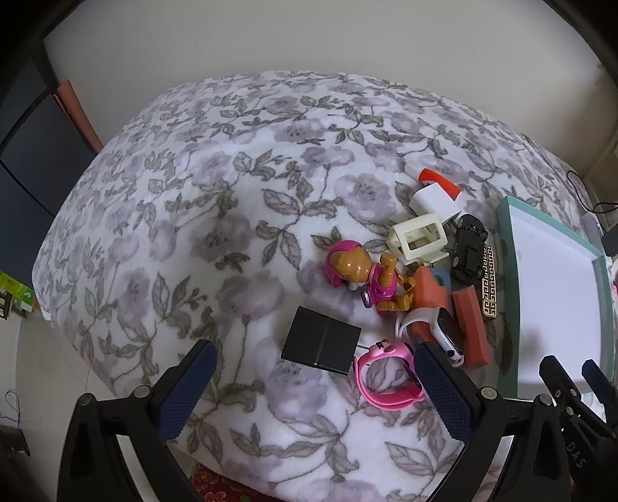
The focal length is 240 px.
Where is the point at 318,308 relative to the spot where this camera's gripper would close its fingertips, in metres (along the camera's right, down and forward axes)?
(0.004, -0.003, 0.072)

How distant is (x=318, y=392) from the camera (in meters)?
0.174

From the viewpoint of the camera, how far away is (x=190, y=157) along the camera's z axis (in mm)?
298

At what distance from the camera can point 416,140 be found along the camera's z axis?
281mm

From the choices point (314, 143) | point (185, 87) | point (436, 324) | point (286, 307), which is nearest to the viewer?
point (436, 324)

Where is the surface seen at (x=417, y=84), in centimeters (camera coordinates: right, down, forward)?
(22.7, -40.8, 36.0)

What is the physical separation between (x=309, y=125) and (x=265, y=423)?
1.202 feet

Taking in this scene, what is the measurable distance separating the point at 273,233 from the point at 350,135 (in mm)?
187

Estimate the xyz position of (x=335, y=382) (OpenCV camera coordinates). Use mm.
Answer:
(18, 90, 177)

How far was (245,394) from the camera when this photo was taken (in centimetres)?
17.5

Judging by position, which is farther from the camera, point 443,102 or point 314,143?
point 443,102

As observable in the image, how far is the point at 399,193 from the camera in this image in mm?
247

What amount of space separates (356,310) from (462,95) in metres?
0.523

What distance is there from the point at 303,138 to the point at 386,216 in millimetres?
165

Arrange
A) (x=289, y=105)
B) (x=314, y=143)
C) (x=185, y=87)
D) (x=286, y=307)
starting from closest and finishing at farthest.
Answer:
(x=286, y=307)
(x=314, y=143)
(x=289, y=105)
(x=185, y=87)

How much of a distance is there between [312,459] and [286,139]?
0.370 metres

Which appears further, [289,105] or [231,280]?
[289,105]

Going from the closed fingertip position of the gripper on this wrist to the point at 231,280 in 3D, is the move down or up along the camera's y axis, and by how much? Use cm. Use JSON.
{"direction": "up", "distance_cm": 2.7}

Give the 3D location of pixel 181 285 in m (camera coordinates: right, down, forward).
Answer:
(-0.136, 0.015, 0.218)

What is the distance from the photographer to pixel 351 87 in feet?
1.180

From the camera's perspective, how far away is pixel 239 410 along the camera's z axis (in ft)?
0.555

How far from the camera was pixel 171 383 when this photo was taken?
0.227ft

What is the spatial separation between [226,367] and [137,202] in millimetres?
281

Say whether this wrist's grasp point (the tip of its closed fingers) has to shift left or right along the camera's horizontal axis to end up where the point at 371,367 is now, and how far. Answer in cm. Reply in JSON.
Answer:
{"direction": "right", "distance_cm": 4.8}

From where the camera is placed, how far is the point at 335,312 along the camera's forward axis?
0.658 ft

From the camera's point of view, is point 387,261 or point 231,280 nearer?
point 387,261

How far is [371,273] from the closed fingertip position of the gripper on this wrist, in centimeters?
7.5
